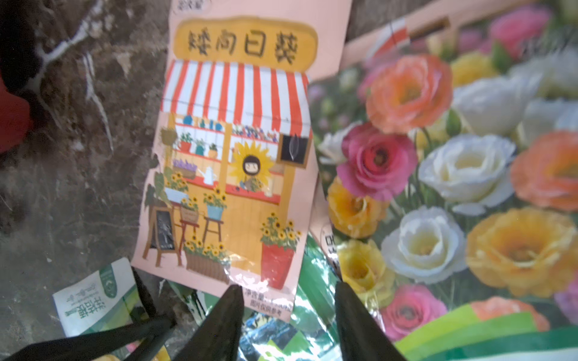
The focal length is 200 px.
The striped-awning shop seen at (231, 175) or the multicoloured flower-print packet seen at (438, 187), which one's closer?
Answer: The multicoloured flower-print packet.
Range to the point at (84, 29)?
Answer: 6.0 in.
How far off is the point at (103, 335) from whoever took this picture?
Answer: 5.3 in.
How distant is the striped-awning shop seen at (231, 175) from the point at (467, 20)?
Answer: 5.3 in.
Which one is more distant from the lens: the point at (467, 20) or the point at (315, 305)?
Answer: The point at (315, 305).
